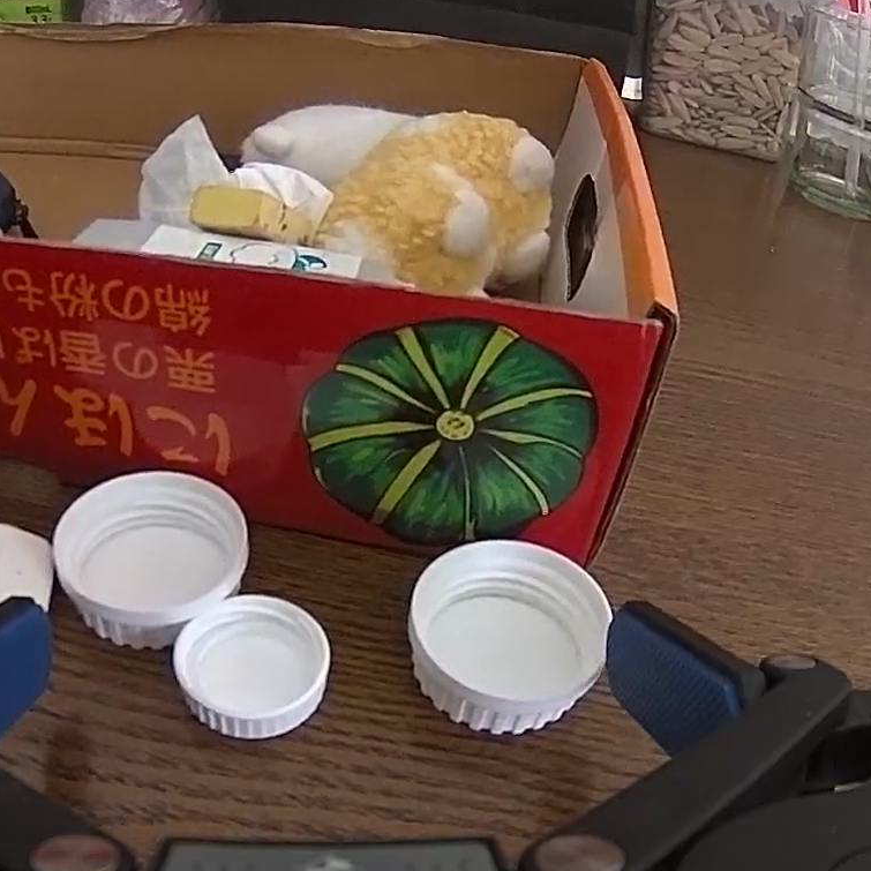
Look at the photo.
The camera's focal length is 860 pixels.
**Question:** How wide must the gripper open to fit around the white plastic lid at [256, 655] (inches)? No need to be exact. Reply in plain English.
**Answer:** The estimated width of the white plastic lid at [256, 655] is 1 inch.

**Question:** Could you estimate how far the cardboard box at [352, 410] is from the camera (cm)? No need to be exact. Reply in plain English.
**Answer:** The depth of the cardboard box at [352, 410] is 17 centimetres.

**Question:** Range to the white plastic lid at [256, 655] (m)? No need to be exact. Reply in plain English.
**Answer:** Measured from the camera, the white plastic lid at [256, 655] is 0.16 metres away.

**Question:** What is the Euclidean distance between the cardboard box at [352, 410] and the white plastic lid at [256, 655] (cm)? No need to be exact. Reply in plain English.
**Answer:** As the crow flies, the cardboard box at [352, 410] to the white plastic lid at [256, 655] is 5 centimetres.

